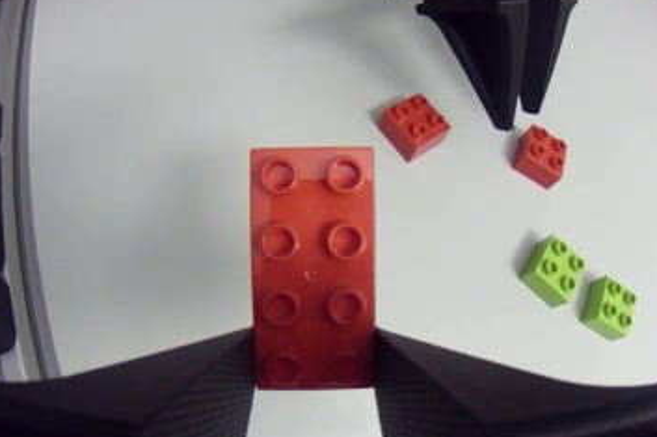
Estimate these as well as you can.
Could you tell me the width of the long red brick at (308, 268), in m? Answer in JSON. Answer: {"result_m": 0.032}
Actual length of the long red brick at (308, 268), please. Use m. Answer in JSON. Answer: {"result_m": 0.064}
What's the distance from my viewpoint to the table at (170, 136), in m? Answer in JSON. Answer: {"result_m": 0.249}
